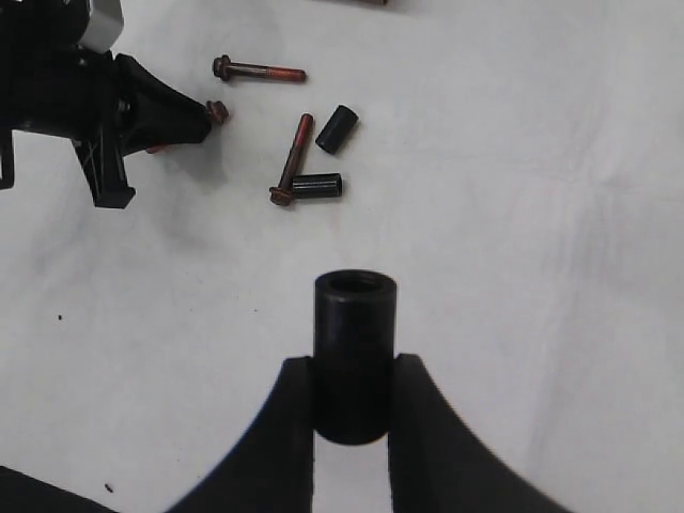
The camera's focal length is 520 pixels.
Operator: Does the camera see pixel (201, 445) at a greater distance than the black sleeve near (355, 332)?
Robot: Yes
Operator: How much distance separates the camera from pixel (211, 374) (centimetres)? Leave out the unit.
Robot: 39.0
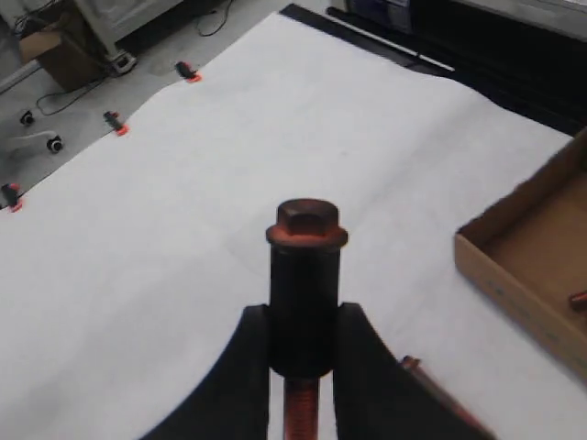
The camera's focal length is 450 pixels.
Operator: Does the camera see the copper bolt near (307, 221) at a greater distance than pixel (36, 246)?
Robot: No
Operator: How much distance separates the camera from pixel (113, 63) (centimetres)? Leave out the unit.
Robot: 231.7
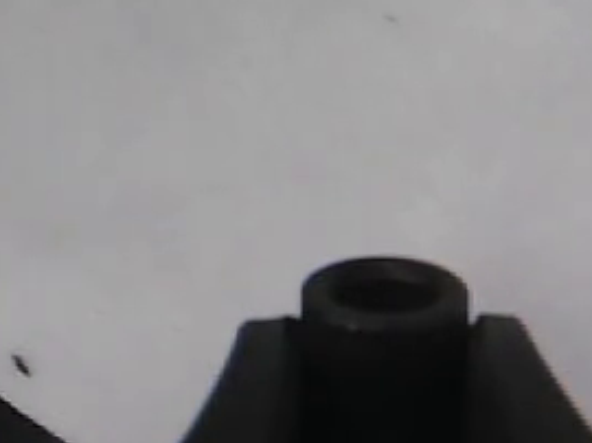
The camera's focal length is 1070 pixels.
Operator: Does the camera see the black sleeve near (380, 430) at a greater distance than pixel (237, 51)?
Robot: No
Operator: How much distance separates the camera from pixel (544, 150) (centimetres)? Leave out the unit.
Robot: 32.0
